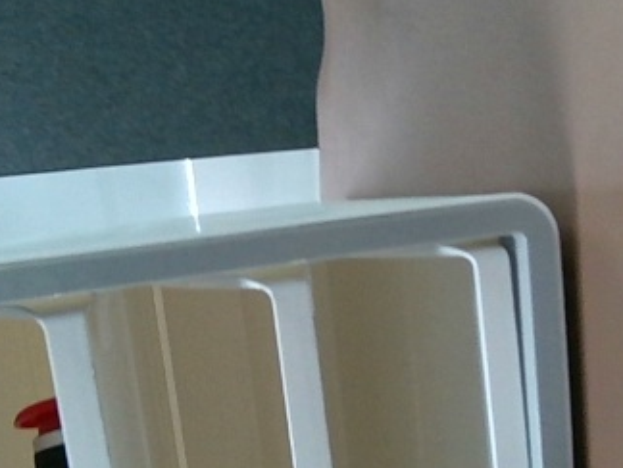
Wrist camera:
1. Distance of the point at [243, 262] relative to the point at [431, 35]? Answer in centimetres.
18.1 cm
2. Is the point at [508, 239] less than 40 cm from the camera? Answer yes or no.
yes
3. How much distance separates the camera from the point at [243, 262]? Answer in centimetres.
22.0 cm
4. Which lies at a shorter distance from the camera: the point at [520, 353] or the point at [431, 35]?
the point at [520, 353]
